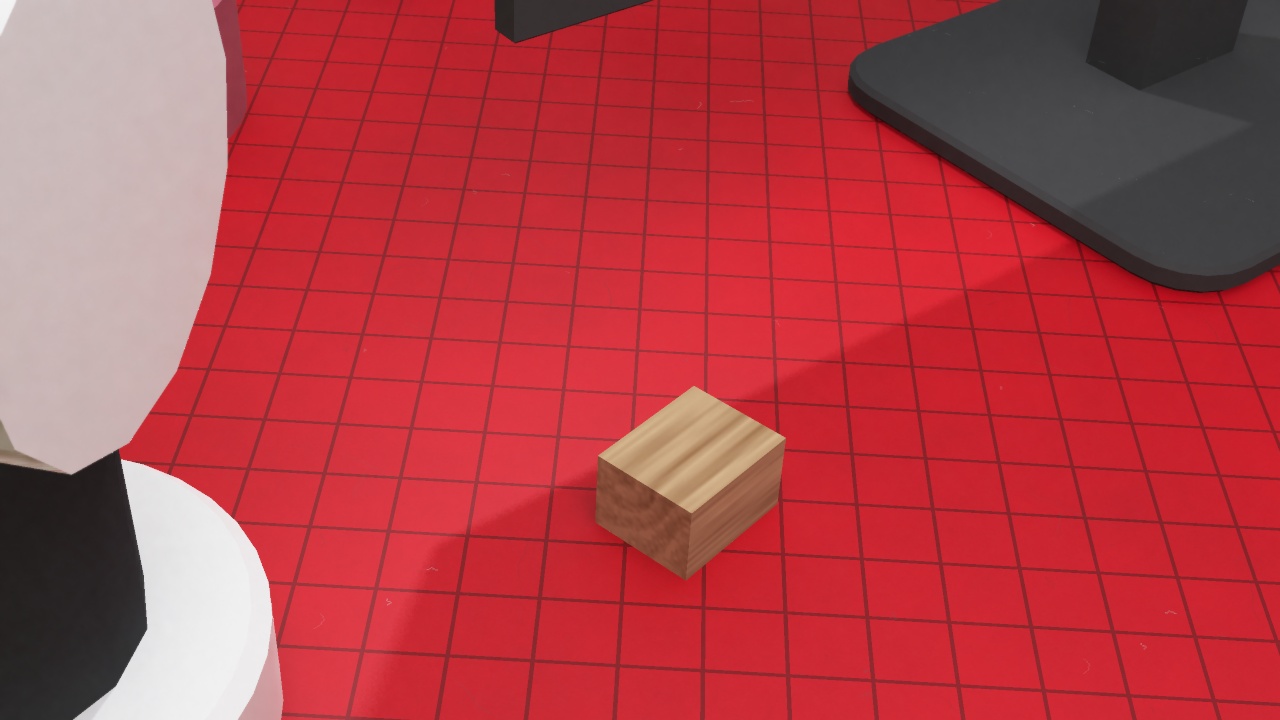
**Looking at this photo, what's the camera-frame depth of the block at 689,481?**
It's 0.410m away.

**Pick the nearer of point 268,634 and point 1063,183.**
It's point 268,634.

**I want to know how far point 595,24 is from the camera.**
Maybe 0.645m.

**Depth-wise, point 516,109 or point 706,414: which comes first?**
Point 706,414 sits closer.

